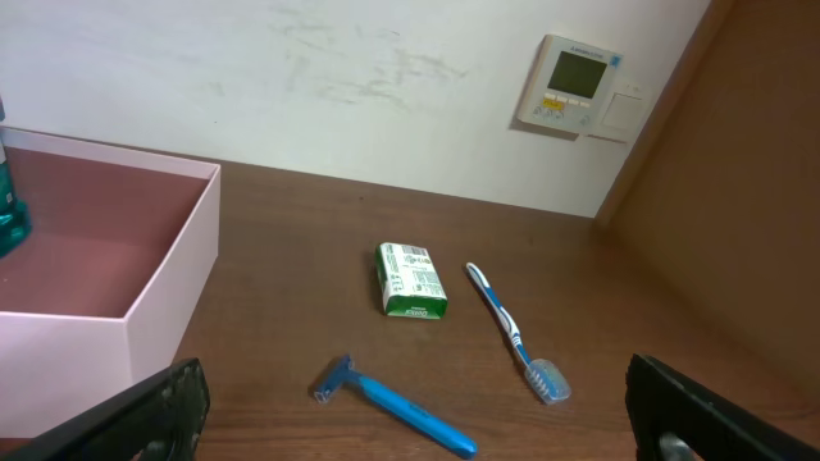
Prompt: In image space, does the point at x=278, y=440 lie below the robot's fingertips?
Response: Yes.

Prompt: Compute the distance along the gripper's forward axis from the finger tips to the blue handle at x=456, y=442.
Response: Approx. 12.0 cm.

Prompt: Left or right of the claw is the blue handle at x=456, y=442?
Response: I'd say right.

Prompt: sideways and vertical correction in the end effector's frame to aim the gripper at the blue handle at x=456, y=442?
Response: It's 3.3 cm right and 17.2 cm down.

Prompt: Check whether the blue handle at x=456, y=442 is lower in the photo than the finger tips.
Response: Yes.

